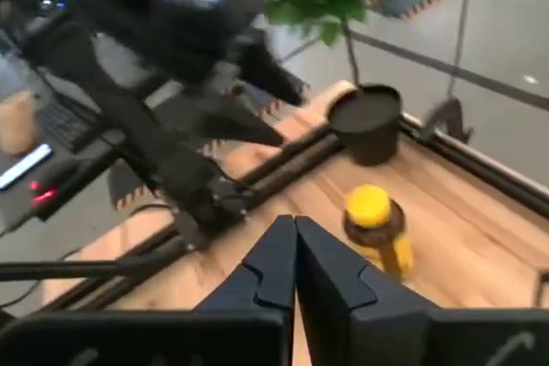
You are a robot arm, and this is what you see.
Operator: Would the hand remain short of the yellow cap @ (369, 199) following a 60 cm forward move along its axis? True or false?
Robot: False.
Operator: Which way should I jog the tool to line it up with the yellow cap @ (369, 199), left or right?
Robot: right
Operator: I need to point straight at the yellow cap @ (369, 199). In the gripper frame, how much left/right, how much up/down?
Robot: Right 11.0 cm, down 12.8 cm.
